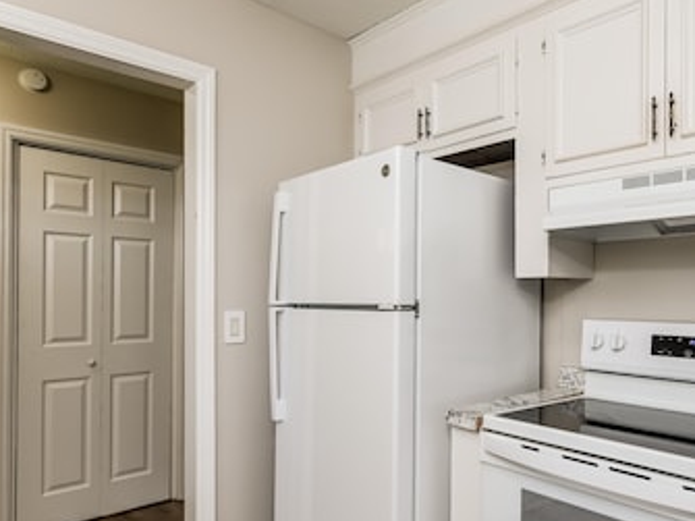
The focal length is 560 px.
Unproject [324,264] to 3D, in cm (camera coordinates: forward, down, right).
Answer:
(197, 2, -6)

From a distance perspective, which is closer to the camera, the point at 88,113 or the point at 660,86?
the point at 660,86

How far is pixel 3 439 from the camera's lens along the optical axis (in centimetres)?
302

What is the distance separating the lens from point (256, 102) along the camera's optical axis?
8.05 feet

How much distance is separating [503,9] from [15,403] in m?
2.99

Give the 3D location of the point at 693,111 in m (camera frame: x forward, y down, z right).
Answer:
(1.44, -0.41, 0.95)

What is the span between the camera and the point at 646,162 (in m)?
1.55

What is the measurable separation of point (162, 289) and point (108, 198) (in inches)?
23.7

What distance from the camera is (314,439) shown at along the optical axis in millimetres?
1973

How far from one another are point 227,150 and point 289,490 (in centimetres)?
135

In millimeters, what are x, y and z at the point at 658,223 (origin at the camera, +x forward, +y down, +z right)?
(1570, -112, 937)

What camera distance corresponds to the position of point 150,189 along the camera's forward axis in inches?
143

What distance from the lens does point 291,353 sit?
2122 mm

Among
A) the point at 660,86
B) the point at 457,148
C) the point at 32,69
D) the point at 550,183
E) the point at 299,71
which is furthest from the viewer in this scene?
the point at 32,69

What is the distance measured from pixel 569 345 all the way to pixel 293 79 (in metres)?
1.63

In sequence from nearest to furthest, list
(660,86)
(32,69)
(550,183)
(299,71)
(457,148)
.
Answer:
(660,86), (550,183), (457,148), (299,71), (32,69)

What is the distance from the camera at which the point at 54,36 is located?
201 cm

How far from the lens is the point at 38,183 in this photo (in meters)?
3.26

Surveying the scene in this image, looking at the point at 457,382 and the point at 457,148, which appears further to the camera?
the point at 457,148

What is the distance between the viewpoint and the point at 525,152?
1885 mm

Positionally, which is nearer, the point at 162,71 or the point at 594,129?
the point at 594,129

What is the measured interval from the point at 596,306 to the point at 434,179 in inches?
30.2

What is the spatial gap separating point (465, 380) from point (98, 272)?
2.42 metres
